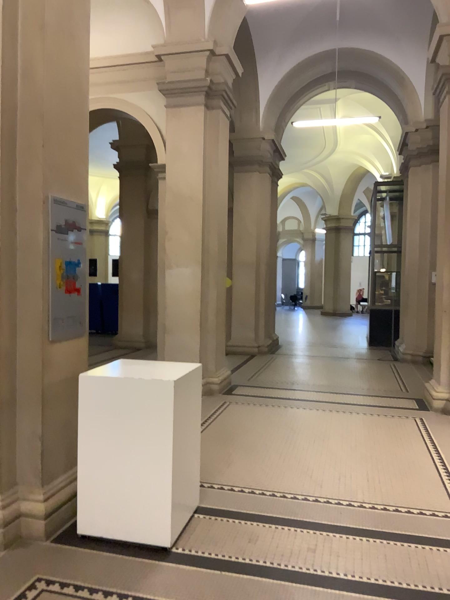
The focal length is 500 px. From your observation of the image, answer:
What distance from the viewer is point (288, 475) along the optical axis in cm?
403

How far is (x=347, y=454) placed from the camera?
4.50 m

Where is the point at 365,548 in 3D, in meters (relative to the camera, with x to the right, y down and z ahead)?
(0.84, 1.51, 2.97)

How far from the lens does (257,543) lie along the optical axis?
9.83ft

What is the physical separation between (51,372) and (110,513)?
0.92 m

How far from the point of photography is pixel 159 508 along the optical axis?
9.51ft

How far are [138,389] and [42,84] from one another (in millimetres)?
1919

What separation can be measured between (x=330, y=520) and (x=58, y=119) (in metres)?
3.12

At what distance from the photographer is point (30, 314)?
10.1 feet

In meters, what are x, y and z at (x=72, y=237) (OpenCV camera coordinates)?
(-0.97, -0.36, 3.20)

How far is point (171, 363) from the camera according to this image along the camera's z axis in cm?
305

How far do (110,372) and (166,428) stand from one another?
1.55 ft

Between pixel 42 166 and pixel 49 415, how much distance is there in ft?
5.01

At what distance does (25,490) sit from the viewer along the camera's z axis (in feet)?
9.97

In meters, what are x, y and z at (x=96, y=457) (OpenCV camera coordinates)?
(-0.76, 0.98, 3.00)

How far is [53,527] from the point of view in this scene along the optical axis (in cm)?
308

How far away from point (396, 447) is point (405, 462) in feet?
1.06

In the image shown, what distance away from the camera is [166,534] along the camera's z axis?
2.91m
